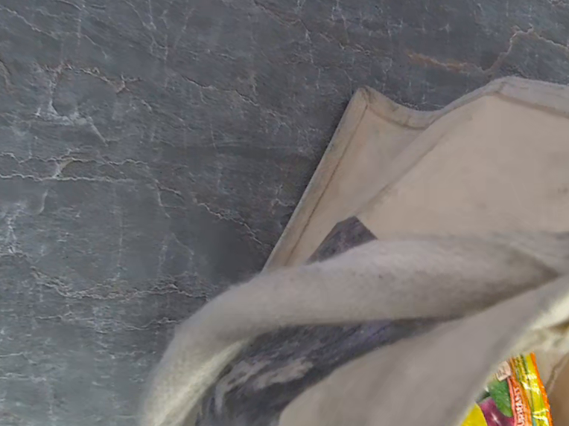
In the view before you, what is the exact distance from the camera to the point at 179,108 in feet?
1.05

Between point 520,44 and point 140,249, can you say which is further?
point 520,44

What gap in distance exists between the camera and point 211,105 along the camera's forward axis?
0.33 meters

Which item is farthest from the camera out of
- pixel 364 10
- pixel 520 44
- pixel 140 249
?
pixel 520 44

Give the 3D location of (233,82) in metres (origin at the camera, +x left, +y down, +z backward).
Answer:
(0.029, -0.076, -0.328)

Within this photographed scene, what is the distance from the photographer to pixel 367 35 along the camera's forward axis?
353mm

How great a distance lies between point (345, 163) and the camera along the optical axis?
13.54 inches

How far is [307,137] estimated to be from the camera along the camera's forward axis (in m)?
0.34

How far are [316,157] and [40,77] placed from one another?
16.4 cm

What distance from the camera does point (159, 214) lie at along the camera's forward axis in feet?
1.04

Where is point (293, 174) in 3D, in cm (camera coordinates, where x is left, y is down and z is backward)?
(-0.8, -2.3, -34.0)

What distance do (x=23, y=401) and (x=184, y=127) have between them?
0.17 meters

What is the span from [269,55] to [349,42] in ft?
0.19

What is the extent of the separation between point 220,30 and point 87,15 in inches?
2.89

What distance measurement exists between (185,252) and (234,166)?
6.0cm

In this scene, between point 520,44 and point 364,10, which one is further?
point 520,44

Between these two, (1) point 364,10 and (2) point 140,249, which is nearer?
(2) point 140,249

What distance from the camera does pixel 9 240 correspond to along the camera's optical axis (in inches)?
11.71

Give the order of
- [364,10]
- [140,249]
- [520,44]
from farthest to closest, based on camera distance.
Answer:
[520,44] > [364,10] > [140,249]

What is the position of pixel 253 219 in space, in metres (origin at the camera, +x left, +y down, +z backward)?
(0.017, 0.005, -0.333)

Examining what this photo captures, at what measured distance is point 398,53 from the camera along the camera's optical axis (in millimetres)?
360

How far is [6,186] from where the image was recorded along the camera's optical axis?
29.6 cm

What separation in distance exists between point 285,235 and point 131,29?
5.75 inches
